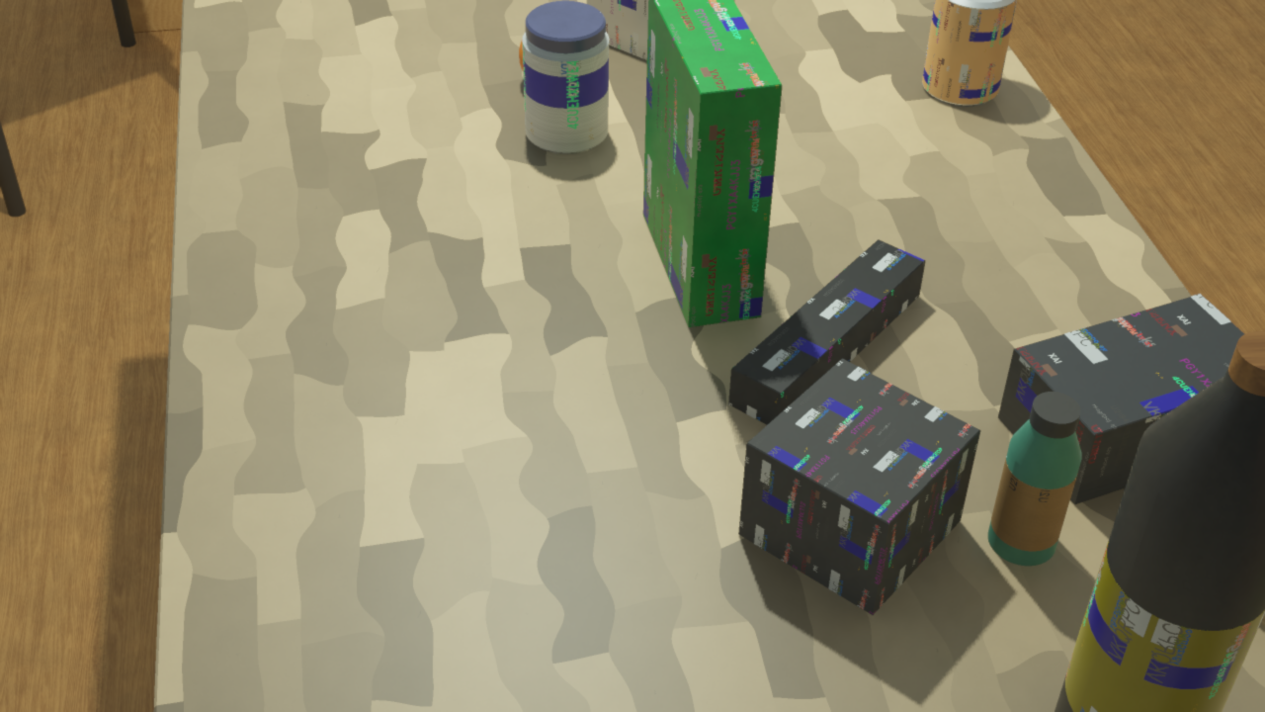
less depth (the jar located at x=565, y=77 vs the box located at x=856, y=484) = the box
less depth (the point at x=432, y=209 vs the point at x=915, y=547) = the point at x=915, y=547
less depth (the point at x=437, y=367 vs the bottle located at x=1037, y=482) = the bottle located at x=1037, y=482
